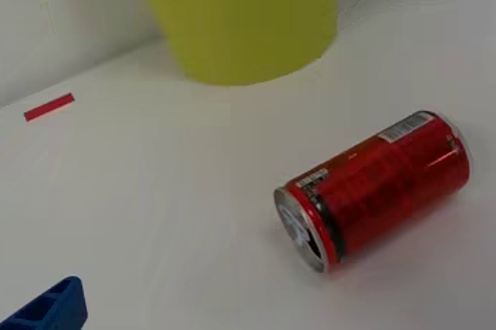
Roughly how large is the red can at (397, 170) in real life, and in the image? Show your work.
Actual span ≈ 10.9 cm
Edges: (292, 236), (457, 133)
Span in the image = √((457 − 292)² + (236 − 133)²) = 195 px
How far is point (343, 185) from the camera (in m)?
0.290
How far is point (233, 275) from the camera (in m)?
0.319
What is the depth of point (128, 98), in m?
0.498
